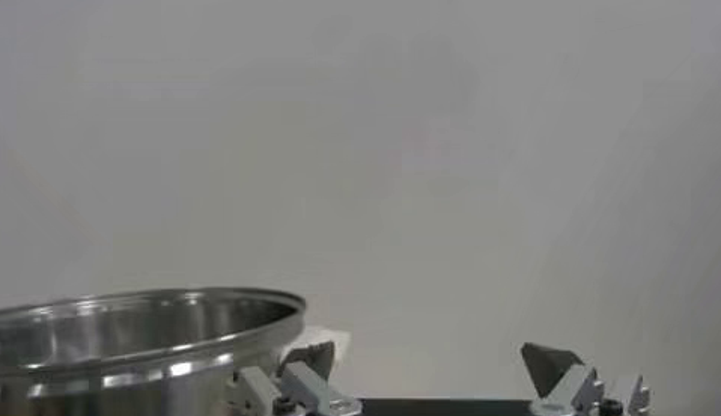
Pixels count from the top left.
What's the z-distance of the spot at [199, 94] from the camera?

591 millimetres

How far is the spot at [425, 266] from where the picture was taken?

575 millimetres

Along the viewing direction, how far away is the spot at [623, 103]?

525 millimetres

From the viewpoint of this shot, is the spot at [679, 165] under 210 millimetres away? (Y/N)

N

